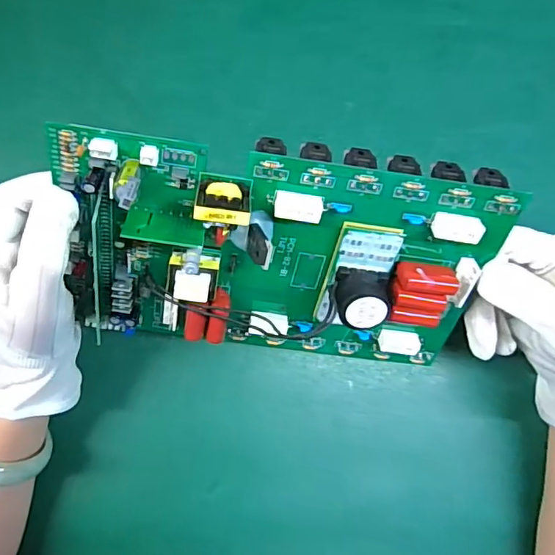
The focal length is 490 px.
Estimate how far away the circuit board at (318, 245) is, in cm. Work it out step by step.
Edges: (49, 160), (529, 197)
Physical size ≈ 25.5 cm
Size in the image = √((529 − 49)² + (197 − 160)²) = 481 px
Depth = focal length × physical size / size in the image = 490 × 25.5 / 481 = 26.0 cm
